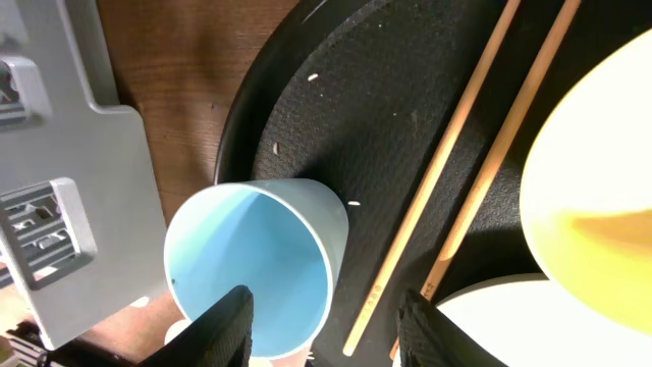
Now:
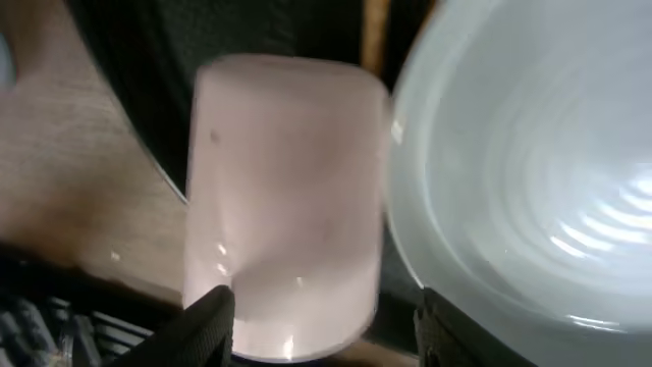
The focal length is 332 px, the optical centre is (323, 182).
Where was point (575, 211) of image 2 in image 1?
out of view
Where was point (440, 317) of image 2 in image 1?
on the gripper
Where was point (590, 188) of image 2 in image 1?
out of view
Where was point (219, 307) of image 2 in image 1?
on the gripper
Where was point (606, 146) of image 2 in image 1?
out of view
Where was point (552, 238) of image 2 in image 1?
out of view
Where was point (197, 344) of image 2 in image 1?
on the gripper
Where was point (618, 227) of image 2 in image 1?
out of view
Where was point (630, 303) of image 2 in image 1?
out of view
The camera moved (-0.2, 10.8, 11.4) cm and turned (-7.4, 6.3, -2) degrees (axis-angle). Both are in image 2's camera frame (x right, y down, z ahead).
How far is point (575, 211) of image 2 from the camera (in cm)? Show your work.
Match in image 1: out of view, so can't triangulate
Depth ~ 12.4 cm
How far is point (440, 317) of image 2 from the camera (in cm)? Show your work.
Match in image 1: it moves with the camera, so can't triangulate
Depth ~ 7.5 cm
